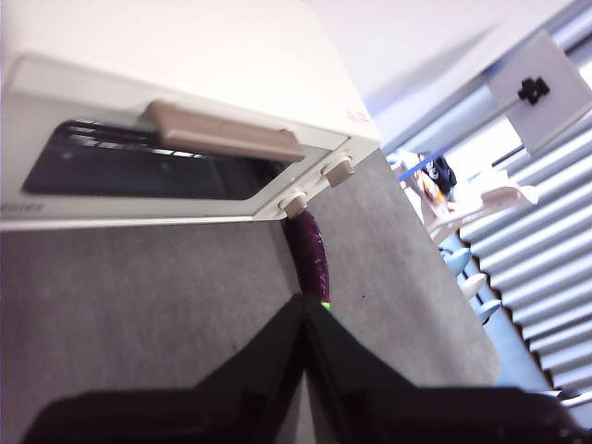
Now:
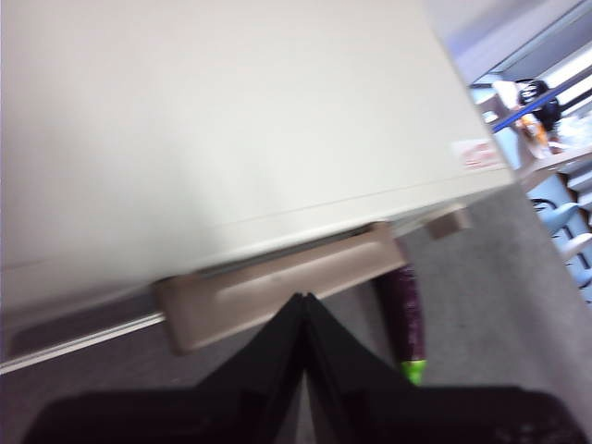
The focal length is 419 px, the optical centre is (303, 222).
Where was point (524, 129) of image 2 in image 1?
[426, 191]
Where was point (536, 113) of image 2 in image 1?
[435, 180]
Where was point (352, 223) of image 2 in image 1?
[270, 113]
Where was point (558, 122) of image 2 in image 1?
[453, 188]
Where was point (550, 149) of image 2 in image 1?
[448, 209]
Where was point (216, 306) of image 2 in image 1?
[186, 124]
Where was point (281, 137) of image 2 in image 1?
[227, 56]
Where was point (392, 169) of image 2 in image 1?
[297, 99]
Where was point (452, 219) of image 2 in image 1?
[344, 168]
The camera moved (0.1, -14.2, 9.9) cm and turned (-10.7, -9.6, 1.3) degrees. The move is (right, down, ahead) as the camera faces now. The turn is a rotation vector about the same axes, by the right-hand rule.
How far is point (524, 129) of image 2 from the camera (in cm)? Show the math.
Match in image 1: (426, 191)
Lens distortion: small
With the camera's turn undone = (426, 191) rotated by (10.7, 9.6, -1.3) degrees = (511, 101)
Disparity in y = 101 - 129 = -28 px
Pixels from centre = 101 - 222 = -121 px
Depth = (focal length * move down - pixels from centre * move ahead) / disparity = (419 * (-14.2) - (-121) * 9.9) / (-28) = (-5949.8 - (-1197.9)) / (-28) = -4751.9 / (-28) = 169.7 cm
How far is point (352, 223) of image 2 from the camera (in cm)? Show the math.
Match in image 1: (270, 113)
Lens distortion: small
With the camera's turn undone = (270, 113) rotated by (10.7, 9.6, -1.3) degrees = (337, 24)
Disparity in y = 24 - 223 = -199 px
Pixels from centre = 24 - 222 = -198 px
Depth = (focal length * move down - pixels from centre * move ahead) / disparity = (419 * (-14.2) - (-198) * 9.9) / (-199) = (-5949.8 - (-1960.2)) / (-199) = -3989.6 / (-199) = 20.0 cm
